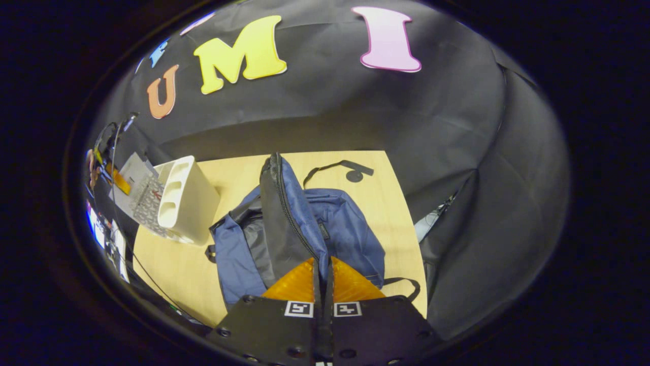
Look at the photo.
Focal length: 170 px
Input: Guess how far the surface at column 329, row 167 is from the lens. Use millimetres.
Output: 561 mm
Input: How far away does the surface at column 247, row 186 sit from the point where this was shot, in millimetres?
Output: 541 mm
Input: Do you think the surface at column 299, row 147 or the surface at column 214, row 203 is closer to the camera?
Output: the surface at column 214, row 203
